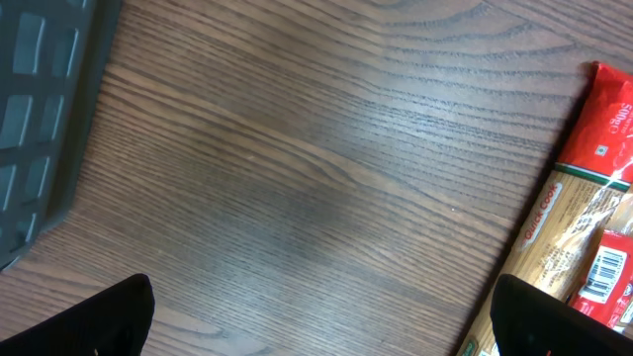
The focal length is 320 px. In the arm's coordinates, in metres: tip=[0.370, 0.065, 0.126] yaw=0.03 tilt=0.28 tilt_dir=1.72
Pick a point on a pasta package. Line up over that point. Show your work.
Pasta package: at (589, 179)
Where the gripper would land: (323, 193)
Error right in the picture ≈ 0.163 m
Error up in the picture ≈ 0.018 m
Picture right, in the arm's axes = (cos(yaw), sin(yaw)) = (cos(0.03), sin(0.03)) = (1.000, 0.030)
Picture up, in the arm's axes = (-sin(yaw), cos(yaw)) = (-0.030, 1.000)
Move = error right * picture right + error up * picture up = 0.163 * (1.000, 0.030) + 0.018 * (-0.030, 1.000) = (0.162, 0.023) m
Goal = tip + move = (0.370, 0.065) + (0.162, 0.023) = (0.532, 0.088) m
Distance to move = sqrt(0.162^2 + 0.023^2) = 0.164 m
Already lined up (within 0.02 m)? 0.164 >= 0.02, so no
